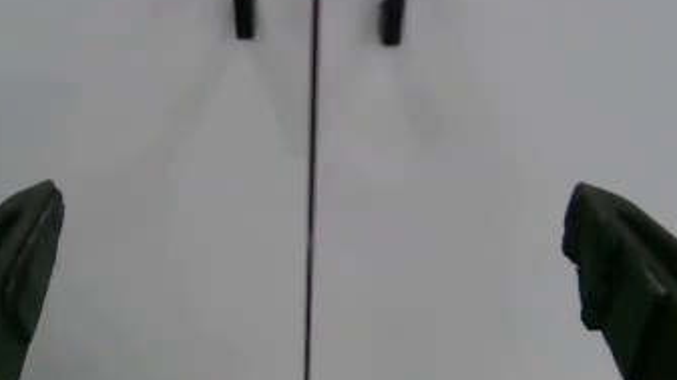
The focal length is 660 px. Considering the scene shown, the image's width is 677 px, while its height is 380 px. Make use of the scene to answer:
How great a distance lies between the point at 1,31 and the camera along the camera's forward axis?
1.171 ft

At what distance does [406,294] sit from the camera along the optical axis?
1.626 ft

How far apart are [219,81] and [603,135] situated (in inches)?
9.25

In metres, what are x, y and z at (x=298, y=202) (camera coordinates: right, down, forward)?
(-0.029, 0.009, 0.438)

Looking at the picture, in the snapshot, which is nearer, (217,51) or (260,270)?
(217,51)

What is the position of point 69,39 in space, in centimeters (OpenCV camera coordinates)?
(-15.4, -8.6, 36.1)

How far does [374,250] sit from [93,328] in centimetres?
24.2

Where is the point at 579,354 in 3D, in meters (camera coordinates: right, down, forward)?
(0.193, 0.134, 0.541)

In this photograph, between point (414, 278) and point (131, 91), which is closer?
point (131, 91)

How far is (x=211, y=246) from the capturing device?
0.46 m

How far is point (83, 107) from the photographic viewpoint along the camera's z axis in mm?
388

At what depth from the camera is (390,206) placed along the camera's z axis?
0.44m

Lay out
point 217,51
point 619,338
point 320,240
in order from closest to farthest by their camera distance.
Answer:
point 619,338
point 217,51
point 320,240

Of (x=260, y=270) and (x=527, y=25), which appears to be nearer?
(x=527, y=25)

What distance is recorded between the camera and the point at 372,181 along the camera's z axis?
1.412 ft

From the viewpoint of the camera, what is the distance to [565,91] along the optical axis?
1.299ft

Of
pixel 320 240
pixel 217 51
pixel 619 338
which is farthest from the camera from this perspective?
pixel 320 240

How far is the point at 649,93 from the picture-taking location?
40.0cm

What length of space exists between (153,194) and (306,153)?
0.11 m

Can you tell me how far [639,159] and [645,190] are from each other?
0.085 feet

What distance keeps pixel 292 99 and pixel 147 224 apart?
14.3 centimetres

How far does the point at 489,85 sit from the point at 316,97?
3.95 inches

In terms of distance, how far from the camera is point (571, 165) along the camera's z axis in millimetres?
429
